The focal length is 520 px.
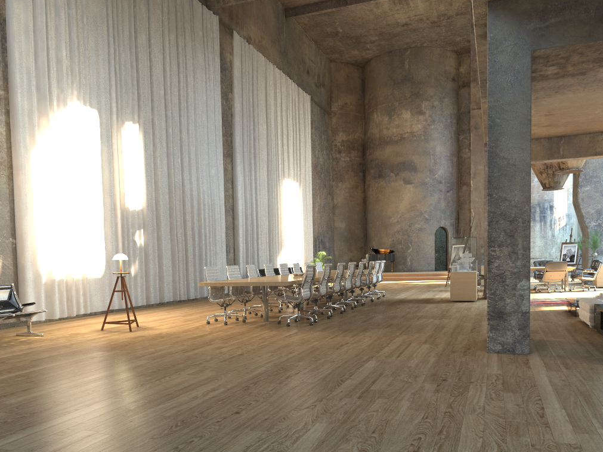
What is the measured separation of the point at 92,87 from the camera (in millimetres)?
11692

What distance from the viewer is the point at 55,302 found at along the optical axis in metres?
10.1

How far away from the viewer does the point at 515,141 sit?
5.87 meters

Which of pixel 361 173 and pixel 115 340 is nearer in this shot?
pixel 115 340

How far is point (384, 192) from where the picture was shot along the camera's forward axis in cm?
2796

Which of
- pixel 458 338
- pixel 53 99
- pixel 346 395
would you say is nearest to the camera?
pixel 346 395

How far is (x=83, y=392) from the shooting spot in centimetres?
440

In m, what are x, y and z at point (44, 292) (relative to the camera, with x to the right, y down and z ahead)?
(-4.96, 1.28, 10.03)

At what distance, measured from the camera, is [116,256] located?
8695 millimetres

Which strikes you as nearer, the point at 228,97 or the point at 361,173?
the point at 228,97

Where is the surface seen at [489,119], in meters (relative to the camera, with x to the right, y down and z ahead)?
(2.07, -1.16, 5.98)

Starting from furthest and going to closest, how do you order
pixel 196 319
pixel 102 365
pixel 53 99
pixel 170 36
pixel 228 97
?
1. pixel 228 97
2. pixel 170 36
3. pixel 53 99
4. pixel 196 319
5. pixel 102 365

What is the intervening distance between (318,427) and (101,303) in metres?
9.21

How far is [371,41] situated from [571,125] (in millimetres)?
16704

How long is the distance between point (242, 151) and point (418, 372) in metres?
14.5

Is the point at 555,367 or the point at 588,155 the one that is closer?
the point at 555,367

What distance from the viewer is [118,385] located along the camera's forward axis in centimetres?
464

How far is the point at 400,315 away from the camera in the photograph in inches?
390

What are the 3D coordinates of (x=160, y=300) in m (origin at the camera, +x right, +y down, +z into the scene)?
(-3.64, 1.91, 13.41)

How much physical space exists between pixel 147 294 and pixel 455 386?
10014 mm

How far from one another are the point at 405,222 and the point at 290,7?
11.3m

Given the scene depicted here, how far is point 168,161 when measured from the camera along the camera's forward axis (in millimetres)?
14179

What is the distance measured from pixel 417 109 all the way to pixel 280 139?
30.1 ft
